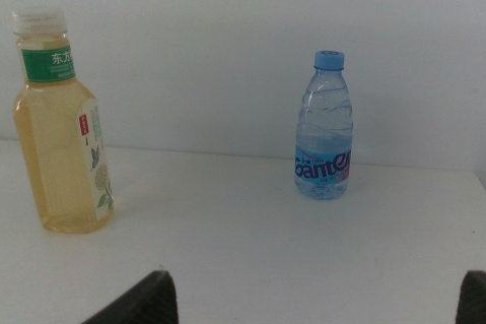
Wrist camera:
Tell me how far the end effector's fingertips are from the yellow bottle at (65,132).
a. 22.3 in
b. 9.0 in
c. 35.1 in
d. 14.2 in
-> d. 14.2 in
